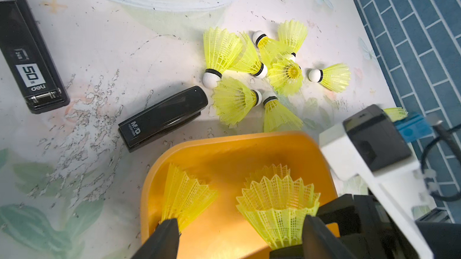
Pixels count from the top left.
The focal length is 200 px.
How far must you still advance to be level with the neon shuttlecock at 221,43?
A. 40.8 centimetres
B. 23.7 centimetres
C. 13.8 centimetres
B
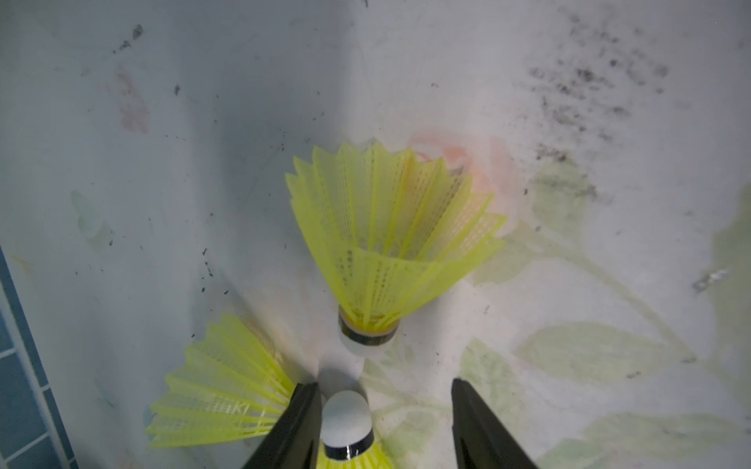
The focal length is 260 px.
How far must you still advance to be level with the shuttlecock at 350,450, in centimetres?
1.1 centimetres
